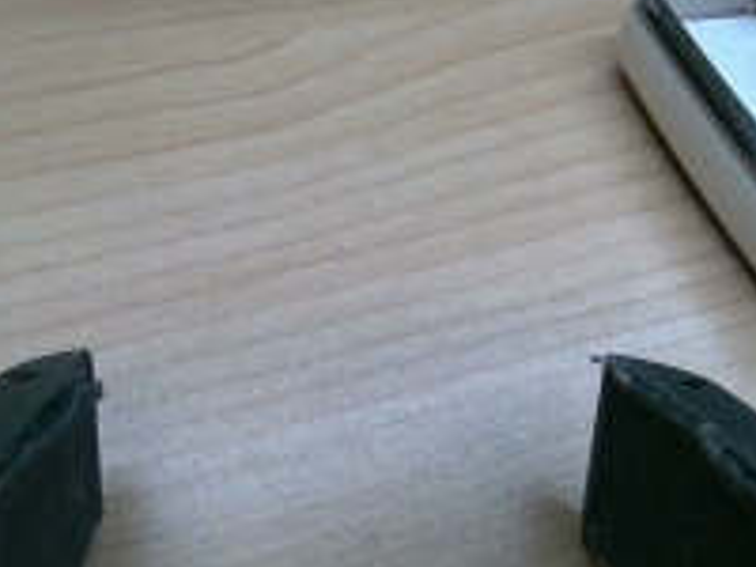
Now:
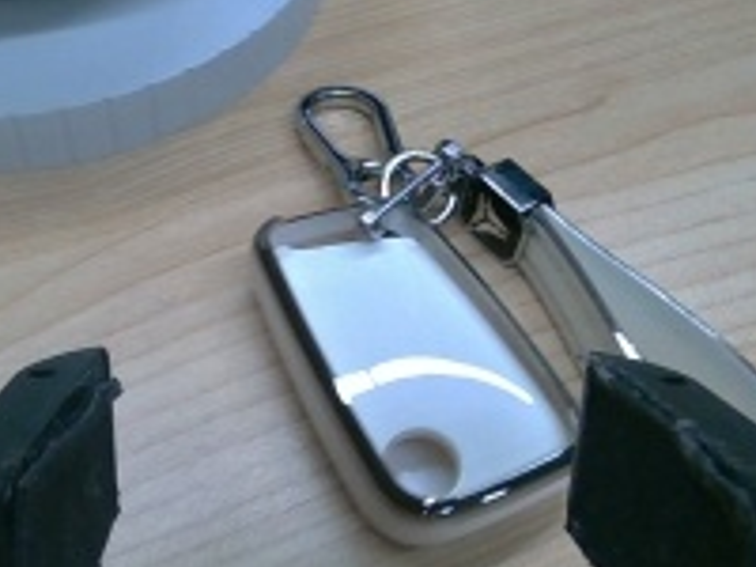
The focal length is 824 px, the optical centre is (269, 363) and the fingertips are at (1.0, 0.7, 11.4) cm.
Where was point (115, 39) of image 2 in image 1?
out of view
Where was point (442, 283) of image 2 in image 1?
out of view
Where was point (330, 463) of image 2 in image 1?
[730, 244]
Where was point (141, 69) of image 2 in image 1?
out of view
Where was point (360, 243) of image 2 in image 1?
[755, 18]
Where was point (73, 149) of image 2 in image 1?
out of view
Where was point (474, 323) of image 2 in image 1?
out of view
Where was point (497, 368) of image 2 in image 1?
out of view
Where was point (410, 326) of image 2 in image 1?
out of view
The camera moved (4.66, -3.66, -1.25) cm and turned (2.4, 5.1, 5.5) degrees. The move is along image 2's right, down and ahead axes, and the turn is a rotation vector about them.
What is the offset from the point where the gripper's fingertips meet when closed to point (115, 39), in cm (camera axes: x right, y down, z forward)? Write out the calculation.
Same point in image 1: out of view, so can't triangulate
Depth by eye ~ 18.9 cm
Right of the camera = (x - centre x) * depth / focal length = (115 - 269) * 18.9 / 824 = -3.5 cm
Down from the camera = (y - centre y) * depth / focal length = (39 - 363) * 18.9 / 824 = -7.4 cm
Offset = (right, down, depth) - fingertips = (-3.5, -7.4, 18.9) - (1.0, 0.7, 11.4) = (-4.5, -8.1, 7.5) cm
Between the fingers? no
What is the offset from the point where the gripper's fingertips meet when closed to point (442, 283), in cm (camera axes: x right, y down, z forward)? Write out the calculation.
Same point in image 1: out of view, so can't triangulate
Depth by eye ~ 15.6 cm
Right of the camera = (x - centre x) * depth / focal length = (442 - 269) * 15.6 / 824 = 3.3 cm
Down from the camera = (y - centre y) * depth / focal length = (283 - 363) * 15.6 / 824 = -1.5 cm
Offset = (right, down, depth) - fingertips = (3.3, -1.5, 15.6) - (1.0, 0.7, 11.4) = (2.3, -2.2, 4.2) cm
Between the fingers? no
